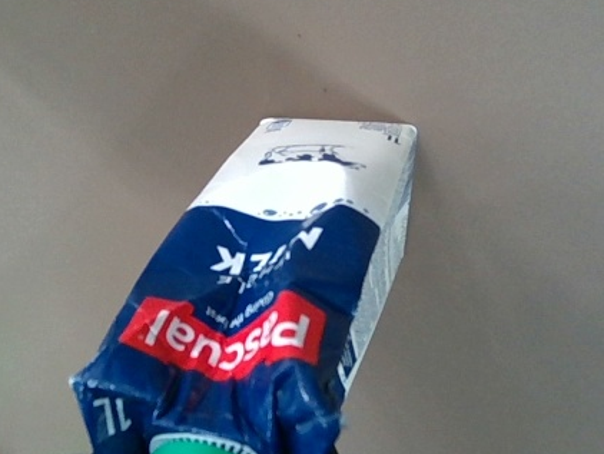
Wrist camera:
Operator: Determine whether the point at (254,22) is positioned farther from the camera than the point at (181,153).
Robot: No
Operator: Can you tell how far the point at (511,123) is from the camera? Measure in cm. Just the number.
Robot: 24.7
Operator: In this picture, how far from the camera is the point at (299,228)? Measure in cm. Just the number.
Robot: 15.0
Operator: From this vantage point, how far off is the point at (241,377)? Measure in cm. Just the number.
Robot: 11.2
Operator: Distance of the point at (342,271) from the lens? Measure in cm. Just the number.
Robot: 13.7
Operator: distance from the point at (342,271) to the point at (511,123)? Measure in cm. Just the number.
Robot: 14.7
Operator: quick q: the point at (110,426) under 8 cm from the cam?
Robot: No
Operator: Estimate the real-world distance between the point at (254,22) and the point at (181,153). Measure in cm. Just the number.
Robot: 8.0
